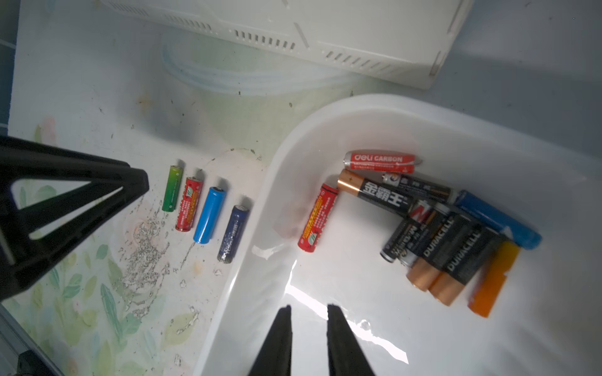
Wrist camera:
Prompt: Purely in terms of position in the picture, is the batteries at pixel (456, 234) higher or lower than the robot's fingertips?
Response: Higher.

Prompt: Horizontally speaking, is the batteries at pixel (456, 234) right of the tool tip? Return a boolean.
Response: true

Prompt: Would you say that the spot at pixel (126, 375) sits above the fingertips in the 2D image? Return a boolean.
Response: False.

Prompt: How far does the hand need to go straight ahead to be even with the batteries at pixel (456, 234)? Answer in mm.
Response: Approximately 38 mm.

